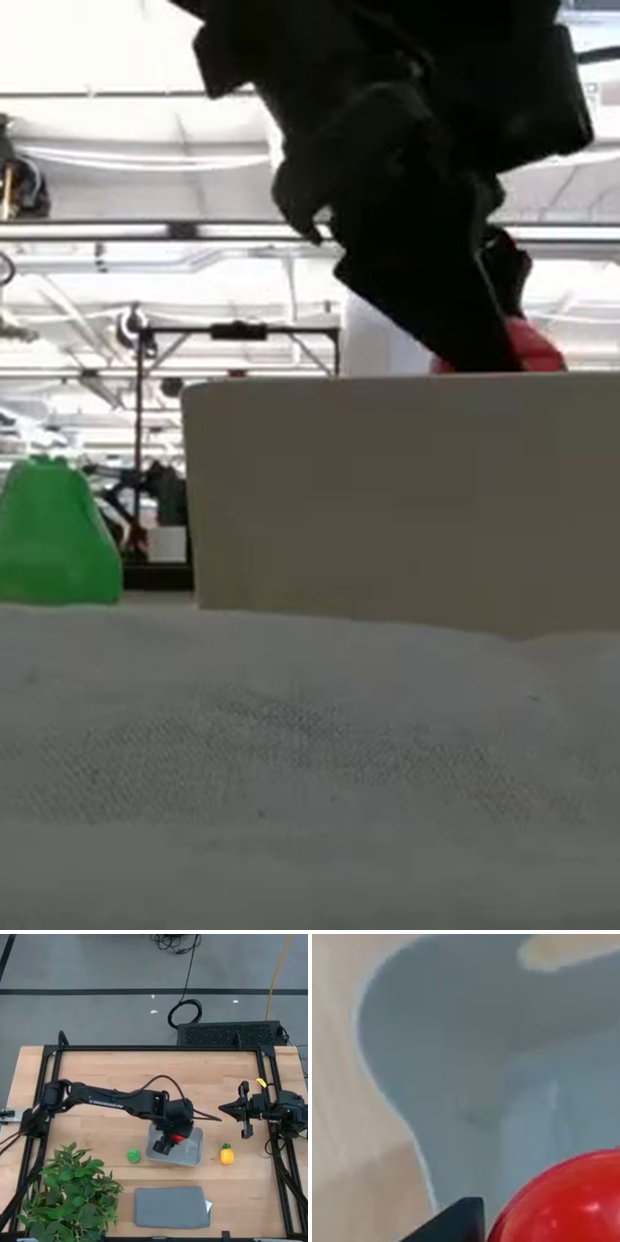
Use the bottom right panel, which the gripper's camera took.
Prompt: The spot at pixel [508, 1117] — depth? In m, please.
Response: about 0.191 metres

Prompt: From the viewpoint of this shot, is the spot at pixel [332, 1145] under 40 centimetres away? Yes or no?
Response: yes

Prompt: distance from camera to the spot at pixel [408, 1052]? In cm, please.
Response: about 15.7 centimetres

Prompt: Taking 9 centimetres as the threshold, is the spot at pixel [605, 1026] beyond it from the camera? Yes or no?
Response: yes

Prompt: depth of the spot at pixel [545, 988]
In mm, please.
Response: about 167 millimetres

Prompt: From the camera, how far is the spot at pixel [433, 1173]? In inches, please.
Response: about 5.7 inches

